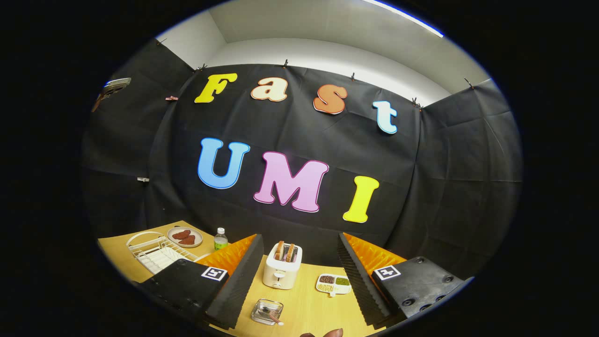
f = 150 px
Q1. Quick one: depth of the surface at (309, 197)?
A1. 0.778 m

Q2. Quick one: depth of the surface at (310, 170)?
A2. 0.785 m

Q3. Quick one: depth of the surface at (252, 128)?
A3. 0.784 m

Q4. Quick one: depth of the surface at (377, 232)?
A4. 0.797 m

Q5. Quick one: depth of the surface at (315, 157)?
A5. 0.793 m

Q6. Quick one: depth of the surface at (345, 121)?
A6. 0.813 m

